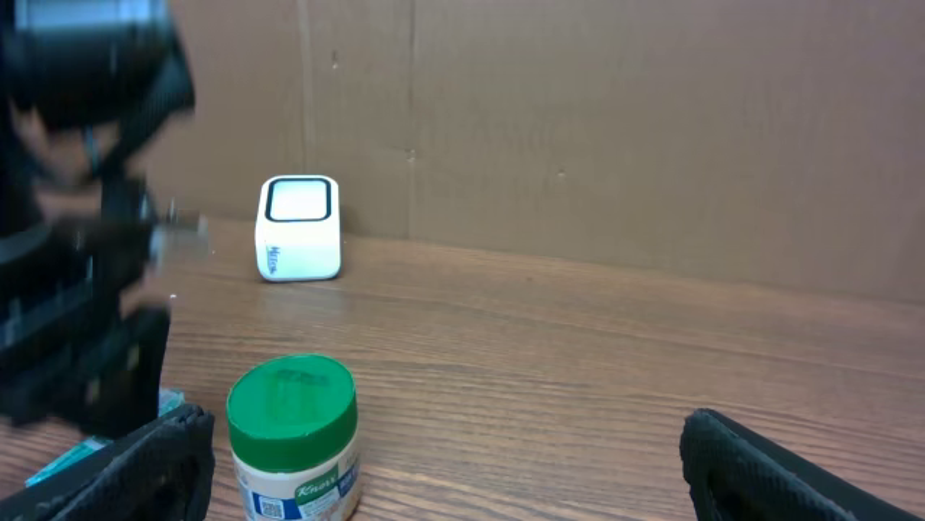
depth reading for the ribbed green screw lid at (294, 395) = 24.7 centimeters
the ribbed green screw lid at (294, 395) side relative to gripper (left/right) = left
